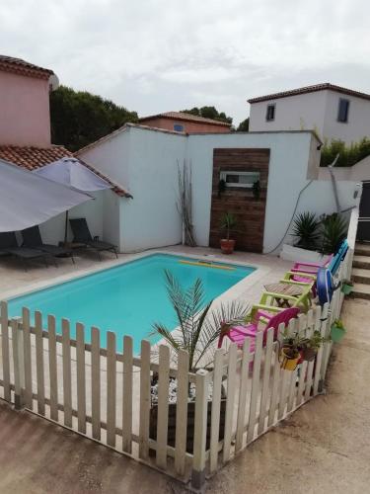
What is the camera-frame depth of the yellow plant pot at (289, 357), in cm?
389.3
